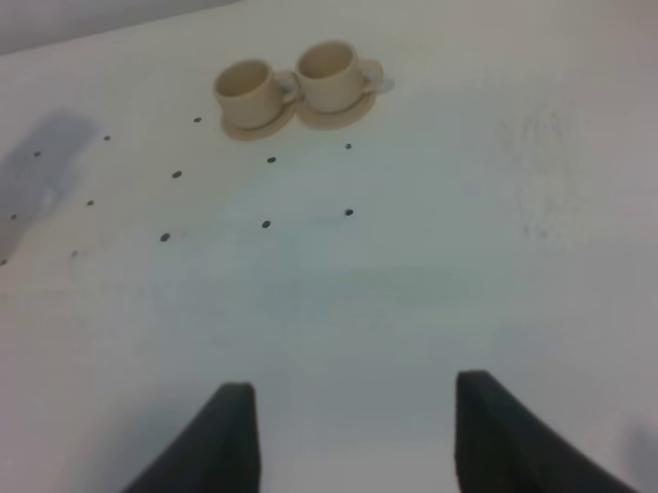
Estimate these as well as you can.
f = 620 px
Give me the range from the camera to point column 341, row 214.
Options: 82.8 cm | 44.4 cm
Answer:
44.4 cm
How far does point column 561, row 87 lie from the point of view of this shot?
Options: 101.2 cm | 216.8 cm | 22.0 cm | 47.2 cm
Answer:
47.2 cm
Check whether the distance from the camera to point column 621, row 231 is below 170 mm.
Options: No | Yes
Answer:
No
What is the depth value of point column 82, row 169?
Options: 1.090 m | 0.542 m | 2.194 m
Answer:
0.542 m
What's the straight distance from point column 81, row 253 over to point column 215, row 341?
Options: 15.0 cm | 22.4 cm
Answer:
15.0 cm
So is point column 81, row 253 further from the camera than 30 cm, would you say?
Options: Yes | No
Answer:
Yes
